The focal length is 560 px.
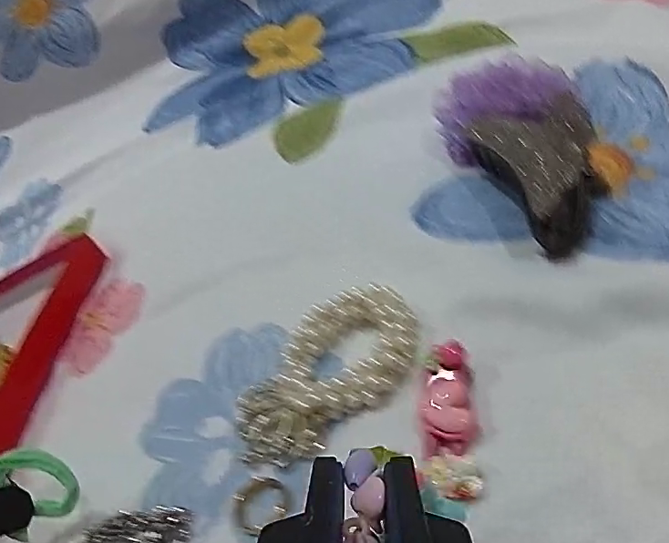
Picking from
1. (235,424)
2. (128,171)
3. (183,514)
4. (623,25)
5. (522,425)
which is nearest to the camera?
(522,425)

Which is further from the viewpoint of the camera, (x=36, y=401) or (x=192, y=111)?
(x=192, y=111)

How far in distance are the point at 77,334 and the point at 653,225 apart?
338 mm

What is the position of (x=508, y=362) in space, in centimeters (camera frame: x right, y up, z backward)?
(6.3, -3.2, -19.5)

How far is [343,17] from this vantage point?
1.553 feet

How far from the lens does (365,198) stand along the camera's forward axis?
30.5 cm

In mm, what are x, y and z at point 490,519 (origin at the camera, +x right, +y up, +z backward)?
(48, -76, -156)

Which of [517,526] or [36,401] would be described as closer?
[517,526]

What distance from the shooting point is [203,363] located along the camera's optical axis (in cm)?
26.7

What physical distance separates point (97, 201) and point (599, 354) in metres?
0.419

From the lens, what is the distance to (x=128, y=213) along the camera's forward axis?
0.416m

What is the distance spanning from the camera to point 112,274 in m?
0.376

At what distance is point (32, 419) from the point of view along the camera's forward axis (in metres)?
0.304

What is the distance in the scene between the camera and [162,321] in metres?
0.307

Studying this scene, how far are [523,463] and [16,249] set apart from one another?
0.537 m

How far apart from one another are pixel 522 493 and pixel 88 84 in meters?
0.581

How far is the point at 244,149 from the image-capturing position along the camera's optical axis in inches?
15.54

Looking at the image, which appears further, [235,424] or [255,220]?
[255,220]

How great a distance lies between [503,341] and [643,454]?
0.070m

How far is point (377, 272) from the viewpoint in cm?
25.6

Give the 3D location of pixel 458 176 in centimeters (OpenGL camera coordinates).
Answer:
(6.4, 5.0, -28.6)

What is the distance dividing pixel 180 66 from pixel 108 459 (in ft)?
1.349

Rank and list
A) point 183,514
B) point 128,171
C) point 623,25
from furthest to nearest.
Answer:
1. point 128,171
2. point 623,25
3. point 183,514
